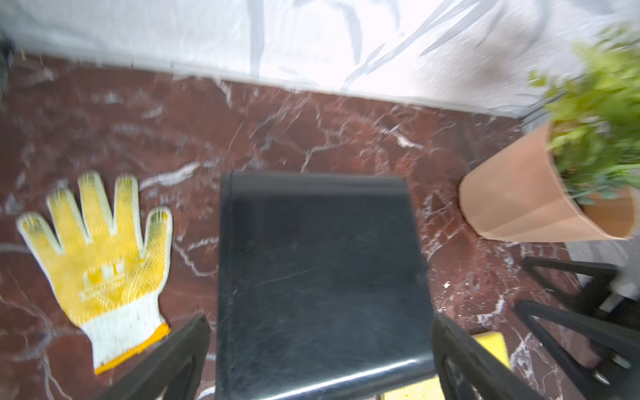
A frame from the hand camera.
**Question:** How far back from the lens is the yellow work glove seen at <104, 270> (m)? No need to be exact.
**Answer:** 0.29 metres, roughly.

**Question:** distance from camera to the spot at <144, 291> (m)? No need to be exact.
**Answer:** Around 0.29 metres.

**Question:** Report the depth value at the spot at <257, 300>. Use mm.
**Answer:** Roughly 169 millimetres.

